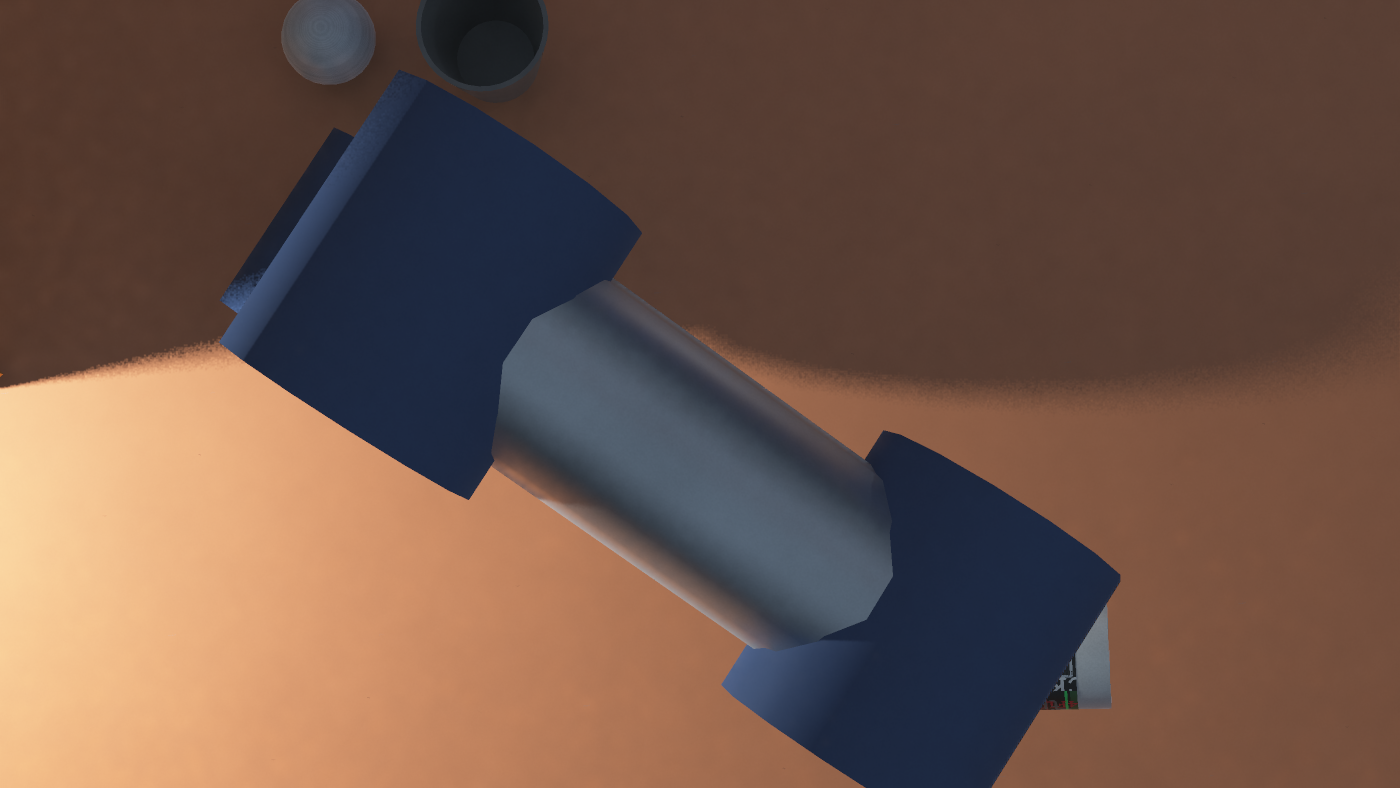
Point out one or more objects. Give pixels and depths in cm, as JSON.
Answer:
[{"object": "cup", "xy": [484, 44], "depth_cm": 129.9}]

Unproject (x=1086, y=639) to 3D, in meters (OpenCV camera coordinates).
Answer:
(0.175, 0.111, 0.946)

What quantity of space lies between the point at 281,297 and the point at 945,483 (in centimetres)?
23.1

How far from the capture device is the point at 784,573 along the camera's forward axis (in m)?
0.707

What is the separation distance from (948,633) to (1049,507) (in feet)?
1.953

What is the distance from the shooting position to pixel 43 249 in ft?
4.244

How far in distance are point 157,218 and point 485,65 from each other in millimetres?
224

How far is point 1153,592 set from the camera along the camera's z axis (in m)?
1.282

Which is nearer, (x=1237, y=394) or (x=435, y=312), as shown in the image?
(x=435, y=312)

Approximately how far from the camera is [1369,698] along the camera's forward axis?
1.279 metres

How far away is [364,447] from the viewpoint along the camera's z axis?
1.286 m

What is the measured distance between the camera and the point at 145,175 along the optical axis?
1.297m

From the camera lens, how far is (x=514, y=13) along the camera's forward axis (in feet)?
4.198

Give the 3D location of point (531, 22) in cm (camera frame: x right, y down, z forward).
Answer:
(-10.2, -22.5, 126.6)

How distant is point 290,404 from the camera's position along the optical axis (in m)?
1.288

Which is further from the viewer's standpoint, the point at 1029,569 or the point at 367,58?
the point at 367,58

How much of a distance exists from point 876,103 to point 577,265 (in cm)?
64.4
